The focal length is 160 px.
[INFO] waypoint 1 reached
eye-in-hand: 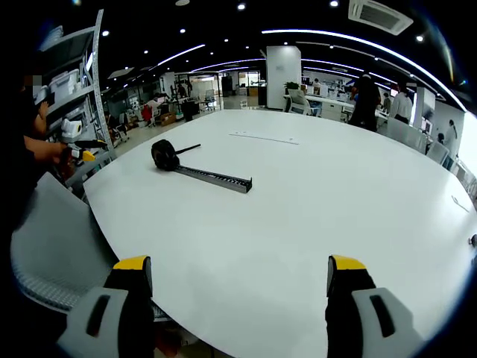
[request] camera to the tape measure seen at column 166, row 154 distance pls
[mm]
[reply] 404 millimetres
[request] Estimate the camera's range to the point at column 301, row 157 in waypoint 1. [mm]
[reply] 450 millimetres
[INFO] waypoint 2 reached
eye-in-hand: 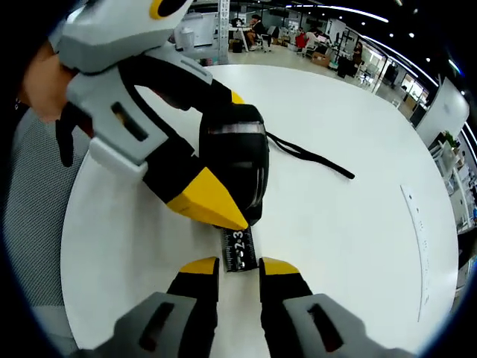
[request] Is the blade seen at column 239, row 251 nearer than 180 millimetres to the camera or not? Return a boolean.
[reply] true
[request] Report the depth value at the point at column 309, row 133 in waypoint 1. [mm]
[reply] 644 millimetres
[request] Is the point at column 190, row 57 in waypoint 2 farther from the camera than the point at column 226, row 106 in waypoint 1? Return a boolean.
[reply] false
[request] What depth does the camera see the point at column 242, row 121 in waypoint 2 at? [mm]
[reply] 90 millimetres
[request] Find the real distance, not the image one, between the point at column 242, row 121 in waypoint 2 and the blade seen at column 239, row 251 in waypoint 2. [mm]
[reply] 95 millimetres
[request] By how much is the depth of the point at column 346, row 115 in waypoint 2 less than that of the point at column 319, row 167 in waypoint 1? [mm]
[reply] 137 millimetres
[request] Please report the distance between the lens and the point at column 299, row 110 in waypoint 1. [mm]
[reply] 2588 millimetres
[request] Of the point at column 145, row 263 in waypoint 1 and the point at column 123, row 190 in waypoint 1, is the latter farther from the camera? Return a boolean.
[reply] true
